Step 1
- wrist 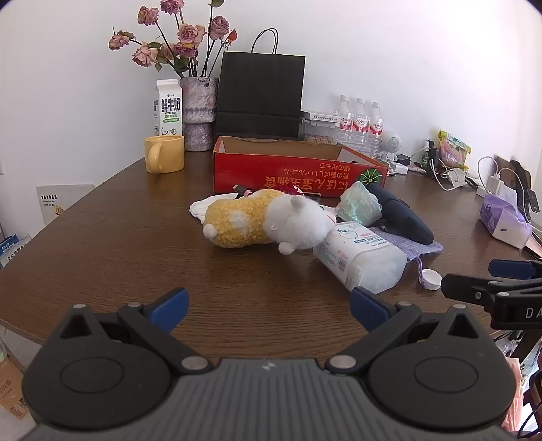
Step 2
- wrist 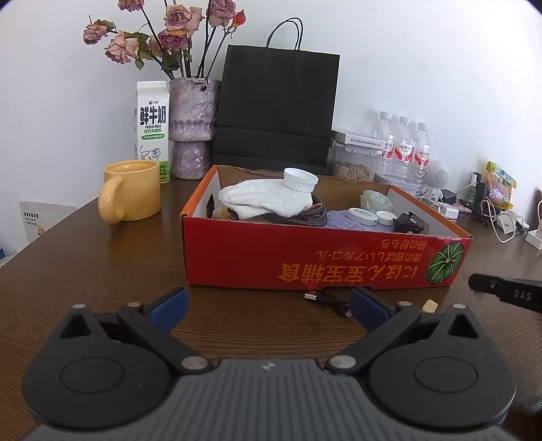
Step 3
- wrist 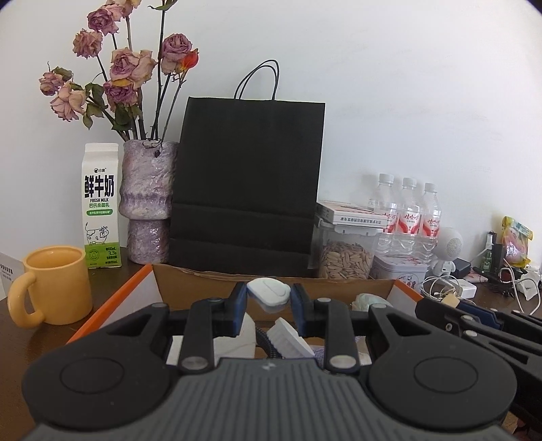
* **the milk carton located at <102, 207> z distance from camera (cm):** 38.4
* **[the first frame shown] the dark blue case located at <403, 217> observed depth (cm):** 30.7
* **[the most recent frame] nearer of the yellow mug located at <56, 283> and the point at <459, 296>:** yellow mug located at <56, 283>
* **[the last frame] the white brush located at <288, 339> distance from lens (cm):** 16.8
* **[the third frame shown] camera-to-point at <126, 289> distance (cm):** 21.4
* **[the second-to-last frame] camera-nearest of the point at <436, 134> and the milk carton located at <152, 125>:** milk carton located at <152, 125>
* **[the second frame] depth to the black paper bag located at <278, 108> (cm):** 50.8
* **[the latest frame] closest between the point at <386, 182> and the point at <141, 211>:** point at <141, 211>
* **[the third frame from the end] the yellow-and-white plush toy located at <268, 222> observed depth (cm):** 24.1
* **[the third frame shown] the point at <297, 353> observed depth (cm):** 16.2
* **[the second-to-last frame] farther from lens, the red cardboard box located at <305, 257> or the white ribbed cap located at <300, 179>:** white ribbed cap
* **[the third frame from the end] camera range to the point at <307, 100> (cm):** 79.5
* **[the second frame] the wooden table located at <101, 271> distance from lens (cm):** 22.9
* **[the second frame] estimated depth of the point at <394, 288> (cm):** 25.2
